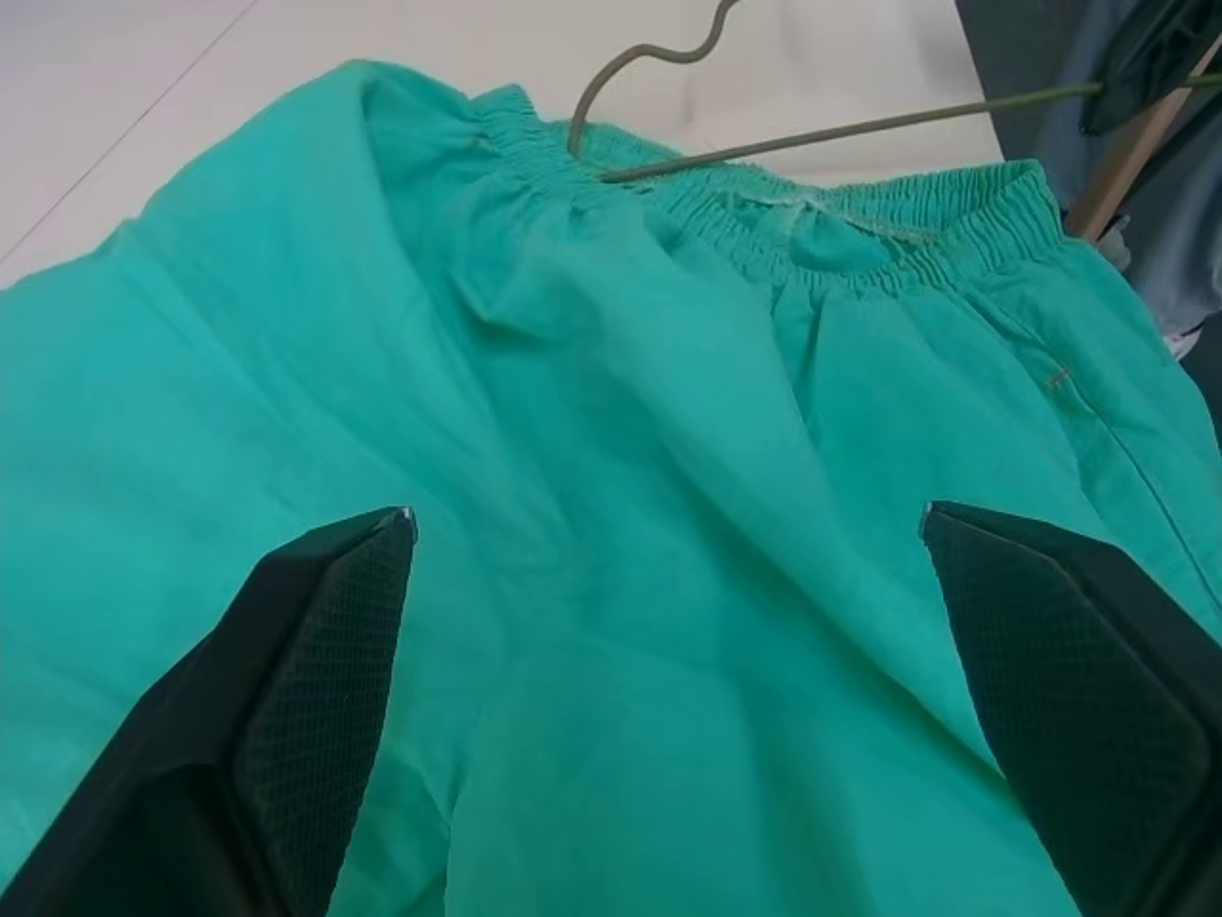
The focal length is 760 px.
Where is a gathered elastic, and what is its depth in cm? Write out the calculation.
Position in the image: (986, 218)
Endpoints: (509, 166), (1057, 246)
Apparent size = √((1057 − 509)² + (246 − 166)²) = 554 px
Actual size ≈ 17.8 cm
Distance from the camera = focal length × actual size ÷ apparent size = 760 × 17.8 ÷ 554 = 24.4 cm
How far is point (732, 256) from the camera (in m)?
0.236
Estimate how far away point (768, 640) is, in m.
0.162
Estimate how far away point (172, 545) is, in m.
0.175
